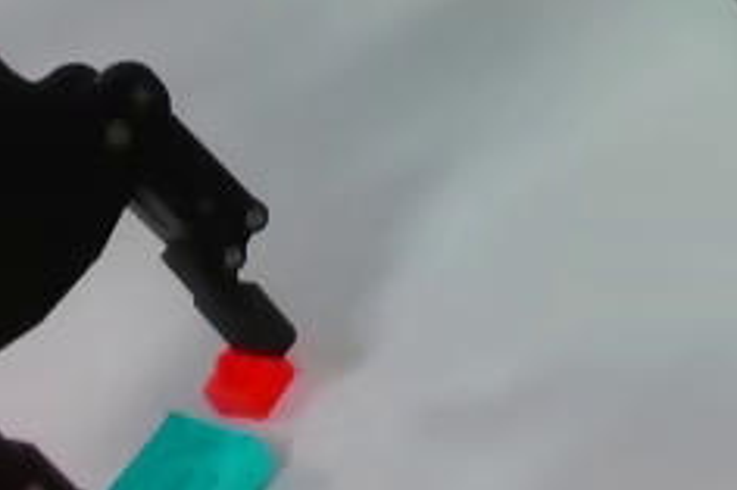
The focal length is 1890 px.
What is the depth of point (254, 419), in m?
0.45
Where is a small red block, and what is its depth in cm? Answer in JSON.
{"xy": [245, 385], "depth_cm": 44.7}
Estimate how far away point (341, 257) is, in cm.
49.0
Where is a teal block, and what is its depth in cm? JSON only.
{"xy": [192, 488], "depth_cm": 42.6}
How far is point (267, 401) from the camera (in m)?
0.45
